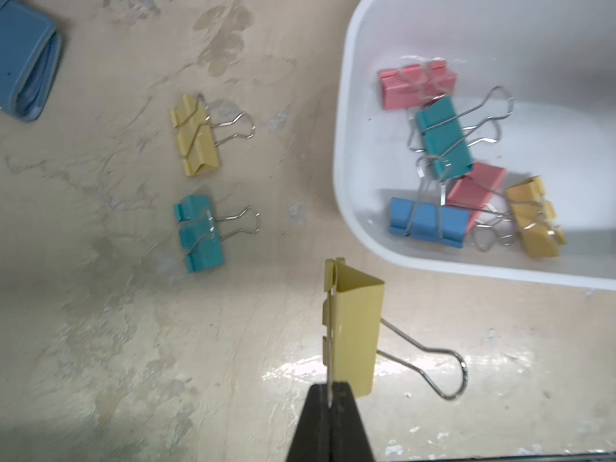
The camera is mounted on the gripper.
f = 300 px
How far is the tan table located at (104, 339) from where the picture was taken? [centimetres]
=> ~23.8 cm
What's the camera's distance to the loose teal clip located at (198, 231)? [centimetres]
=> ~22.2 cm
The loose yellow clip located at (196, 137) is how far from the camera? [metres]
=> ~0.228 m
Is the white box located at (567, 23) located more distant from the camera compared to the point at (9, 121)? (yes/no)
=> no
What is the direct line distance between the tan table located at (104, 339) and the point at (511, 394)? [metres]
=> ~0.305 m
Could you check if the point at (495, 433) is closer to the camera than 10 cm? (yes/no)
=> no
